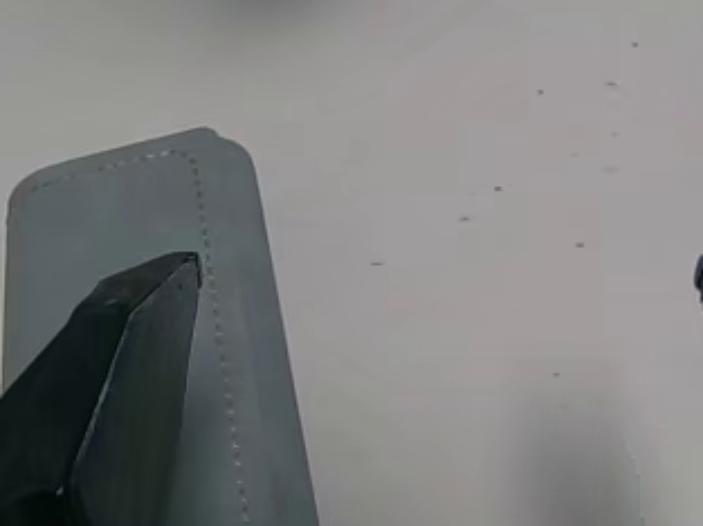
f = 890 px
Q1. Need to know if the point at column 621, row 520 is further from the camera than the point at column 97, row 500.
A1. yes

Q2. what depth is the point at column 457, row 64 at
A2. approx. 0.238m

Q3. which one is more distant the point at column 205, row 385 or the point at column 19, row 144
A3. the point at column 19, row 144

Q4. Is the point at column 77, row 23 further back in the scene than the point at column 196, row 448?
A4. yes

Q5. What is the true 3D distance from the point at column 97, row 500 to the point at column 19, row 144?
A5. approx. 0.185m

Q6. Between the point at column 77, row 23 and the point at column 205, row 385, what's the distance?
A6. approx. 0.154m

